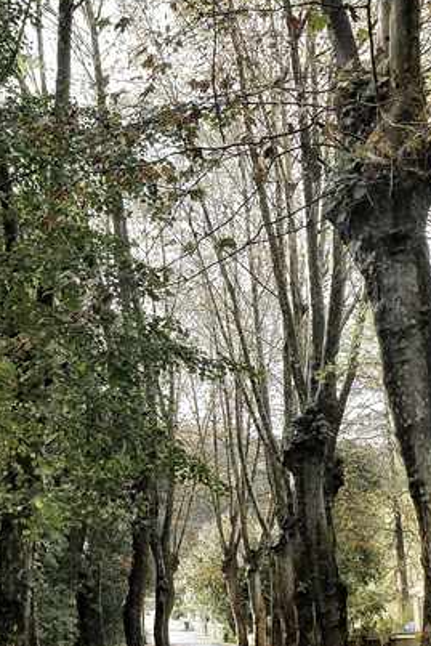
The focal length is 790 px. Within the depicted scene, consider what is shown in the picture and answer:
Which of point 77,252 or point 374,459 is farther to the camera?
point 374,459

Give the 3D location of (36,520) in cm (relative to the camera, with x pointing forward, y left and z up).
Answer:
(990, 224, -247)

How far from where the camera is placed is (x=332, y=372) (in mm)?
15145

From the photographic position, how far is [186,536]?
54866 mm

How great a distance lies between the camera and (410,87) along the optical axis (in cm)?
630

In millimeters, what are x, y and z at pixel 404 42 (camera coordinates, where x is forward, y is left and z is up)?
(6946, -1651, 2444)

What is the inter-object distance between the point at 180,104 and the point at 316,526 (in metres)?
11.4

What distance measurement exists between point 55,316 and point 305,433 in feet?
26.9

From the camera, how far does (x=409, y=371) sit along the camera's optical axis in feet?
23.3

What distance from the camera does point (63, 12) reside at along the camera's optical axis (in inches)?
498

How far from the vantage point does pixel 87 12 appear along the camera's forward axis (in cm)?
1751

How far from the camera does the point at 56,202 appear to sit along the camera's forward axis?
723 centimetres

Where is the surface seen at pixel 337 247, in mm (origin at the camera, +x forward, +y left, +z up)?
(14568, -2239, 1380)

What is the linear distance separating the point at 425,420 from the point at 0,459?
5769 millimetres

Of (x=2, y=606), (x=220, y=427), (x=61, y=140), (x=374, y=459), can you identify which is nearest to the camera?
(x=61, y=140)

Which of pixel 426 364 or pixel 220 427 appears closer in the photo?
pixel 426 364

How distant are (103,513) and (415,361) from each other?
5.97 m

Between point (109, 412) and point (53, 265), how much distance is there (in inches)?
75.7

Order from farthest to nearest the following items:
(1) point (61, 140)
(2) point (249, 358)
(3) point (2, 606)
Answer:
(2) point (249, 358)
(3) point (2, 606)
(1) point (61, 140)

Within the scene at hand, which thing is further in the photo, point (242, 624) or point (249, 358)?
point (242, 624)

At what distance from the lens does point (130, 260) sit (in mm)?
9571

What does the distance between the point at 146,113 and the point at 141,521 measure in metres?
11.5

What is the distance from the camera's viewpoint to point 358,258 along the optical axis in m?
7.71
